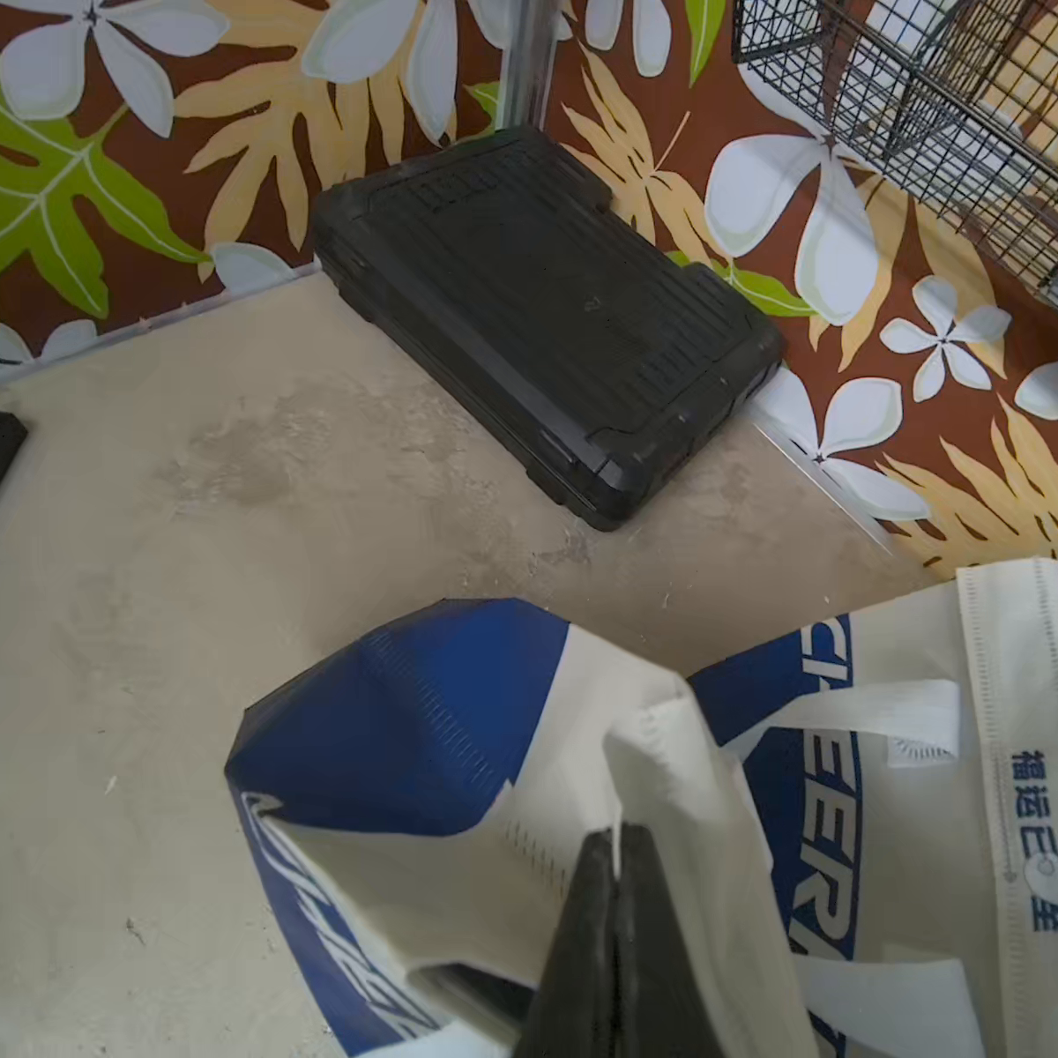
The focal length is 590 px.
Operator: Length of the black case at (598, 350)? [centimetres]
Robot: 36.0
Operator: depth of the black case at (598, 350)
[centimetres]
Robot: 49.0
